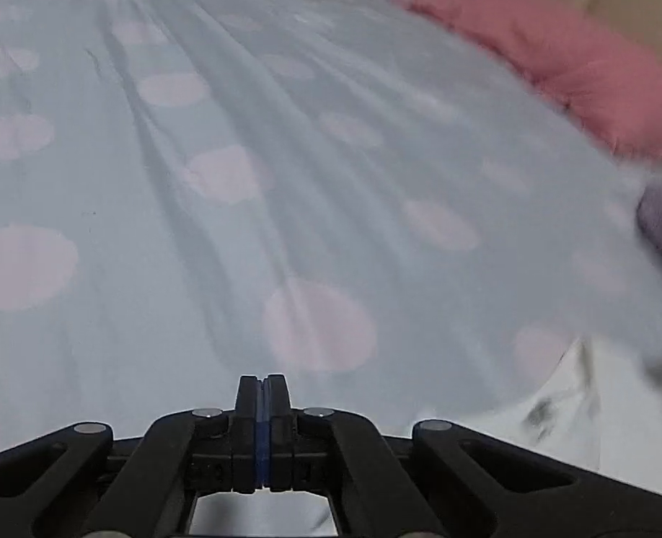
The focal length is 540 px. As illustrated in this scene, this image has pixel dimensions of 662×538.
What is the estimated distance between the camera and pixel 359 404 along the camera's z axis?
238 mm

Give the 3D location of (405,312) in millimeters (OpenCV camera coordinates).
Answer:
(42, 24, 299)

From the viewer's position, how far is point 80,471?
74mm

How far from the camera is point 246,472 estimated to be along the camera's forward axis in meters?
0.100

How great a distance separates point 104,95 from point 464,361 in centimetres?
32.1

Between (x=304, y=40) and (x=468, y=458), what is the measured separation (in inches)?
24.88

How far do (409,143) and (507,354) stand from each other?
9.85 inches

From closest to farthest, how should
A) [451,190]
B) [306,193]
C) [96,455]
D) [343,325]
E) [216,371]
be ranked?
[96,455] < [216,371] < [343,325] < [306,193] < [451,190]

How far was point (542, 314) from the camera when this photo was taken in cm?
34.2

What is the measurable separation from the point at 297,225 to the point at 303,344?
3.73 inches

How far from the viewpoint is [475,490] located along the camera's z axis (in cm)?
7.2

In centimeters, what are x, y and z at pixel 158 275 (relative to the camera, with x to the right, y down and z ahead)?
(-8.5, 0.3, 25.8)

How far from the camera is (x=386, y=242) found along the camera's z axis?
1.137 ft

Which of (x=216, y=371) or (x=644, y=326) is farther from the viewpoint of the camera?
(x=644, y=326)

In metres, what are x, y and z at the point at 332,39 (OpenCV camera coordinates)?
(0.008, -0.304, 0.672)

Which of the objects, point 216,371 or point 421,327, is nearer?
point 216,371

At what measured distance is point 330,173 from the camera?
0.392 meters

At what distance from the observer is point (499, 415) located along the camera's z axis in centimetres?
25.7

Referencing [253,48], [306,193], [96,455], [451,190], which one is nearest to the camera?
[96,455]

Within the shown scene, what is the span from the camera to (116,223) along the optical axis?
27.5 centimetres

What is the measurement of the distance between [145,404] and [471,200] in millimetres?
325

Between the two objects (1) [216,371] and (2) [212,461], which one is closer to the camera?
(2) [212,461]

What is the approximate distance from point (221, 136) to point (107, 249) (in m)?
0.154
